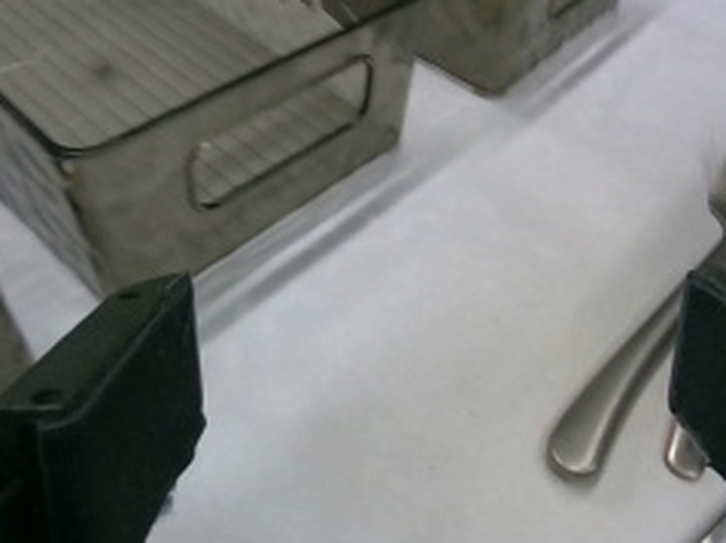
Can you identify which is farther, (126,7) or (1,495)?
(126,7)

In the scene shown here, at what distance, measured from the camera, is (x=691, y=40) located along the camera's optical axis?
15.30 inches

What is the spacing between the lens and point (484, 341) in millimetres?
237

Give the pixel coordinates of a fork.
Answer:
(669, 310)

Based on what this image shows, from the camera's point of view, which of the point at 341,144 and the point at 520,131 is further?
the point at 520,131

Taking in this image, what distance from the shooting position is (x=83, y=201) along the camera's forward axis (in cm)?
18.8

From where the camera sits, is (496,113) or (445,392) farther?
(496,113)

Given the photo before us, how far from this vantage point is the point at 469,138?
31.0 cm

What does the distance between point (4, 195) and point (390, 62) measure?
15.3cm

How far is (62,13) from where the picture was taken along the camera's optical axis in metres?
0.342

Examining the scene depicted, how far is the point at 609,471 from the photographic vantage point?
20.9 centimetres

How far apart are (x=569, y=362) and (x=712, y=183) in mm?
137

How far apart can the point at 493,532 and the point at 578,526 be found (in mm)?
27

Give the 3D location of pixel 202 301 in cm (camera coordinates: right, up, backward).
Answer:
(-5.8, -1.1, -23.8)

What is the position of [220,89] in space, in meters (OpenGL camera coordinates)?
(-0.042, 0.053, -0.193)

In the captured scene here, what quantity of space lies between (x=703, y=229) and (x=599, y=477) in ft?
0.449

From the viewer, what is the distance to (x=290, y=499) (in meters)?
0.196

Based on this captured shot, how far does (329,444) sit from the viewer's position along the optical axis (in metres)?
0.208
